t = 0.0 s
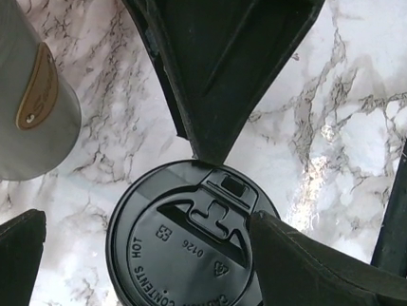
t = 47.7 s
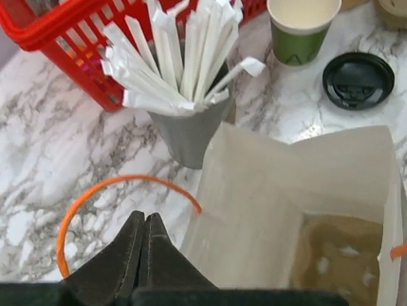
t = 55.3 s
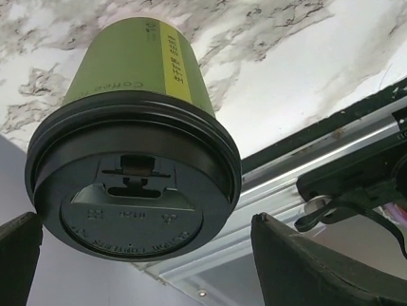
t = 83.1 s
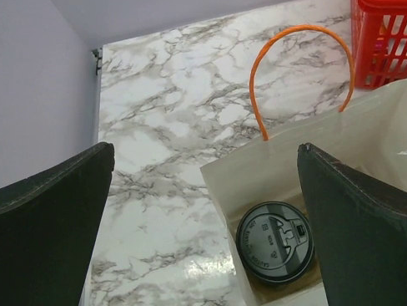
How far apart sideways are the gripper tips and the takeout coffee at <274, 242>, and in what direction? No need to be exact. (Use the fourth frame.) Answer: Around 7 centimetres right.
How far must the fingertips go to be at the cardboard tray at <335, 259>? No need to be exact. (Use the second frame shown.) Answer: 34 centimetres, roughly.
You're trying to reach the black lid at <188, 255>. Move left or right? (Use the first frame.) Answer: That's right.
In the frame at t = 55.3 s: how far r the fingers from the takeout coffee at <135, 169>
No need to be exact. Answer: roughly 3 centimetres
